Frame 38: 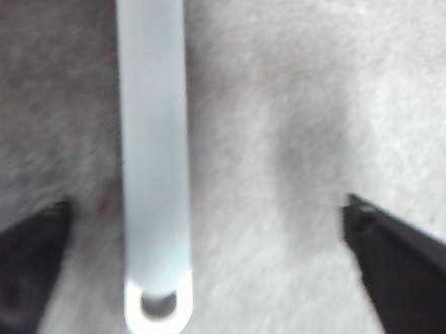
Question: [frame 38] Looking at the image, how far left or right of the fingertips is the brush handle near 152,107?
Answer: Around 1.7 cm left.

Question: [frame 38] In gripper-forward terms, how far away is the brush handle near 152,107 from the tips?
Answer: 1.4 cm more.

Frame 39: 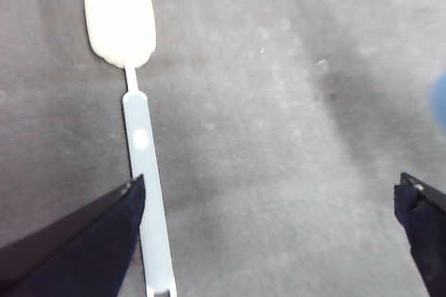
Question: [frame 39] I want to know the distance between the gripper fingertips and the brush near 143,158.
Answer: Close to 21.7 cm.

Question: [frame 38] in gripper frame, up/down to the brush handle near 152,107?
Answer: Offset is 2.7 cm up.

